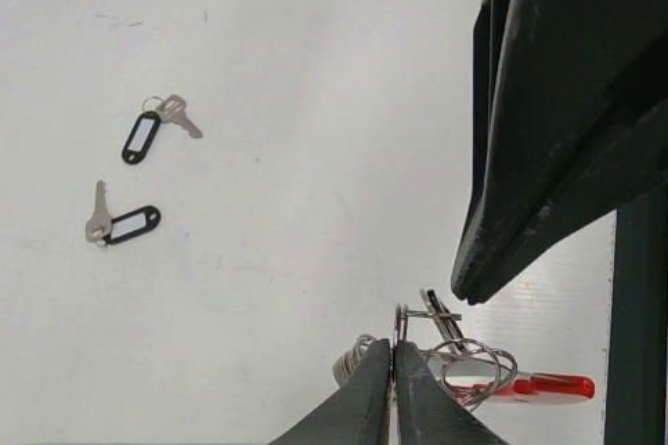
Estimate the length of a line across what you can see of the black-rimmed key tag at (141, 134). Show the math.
True size ≈ 4.9 cm
Edges: (127, 163), (154, 110)
Size in the image = √((154 − 127)² + (163 − 110)²) = 59 px
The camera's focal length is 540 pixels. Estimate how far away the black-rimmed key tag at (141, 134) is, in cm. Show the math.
Distance = focal length × true size / size in the image = 540 × 4.9 / 59 = 44.8 cm
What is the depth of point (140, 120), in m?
0.438
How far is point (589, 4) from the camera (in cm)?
7.5
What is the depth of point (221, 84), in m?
0.440
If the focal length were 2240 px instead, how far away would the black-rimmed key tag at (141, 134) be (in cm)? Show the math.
Distance = focal length × true size / size in the image = 2240 × 4.9 / 59 = 186.0 cm
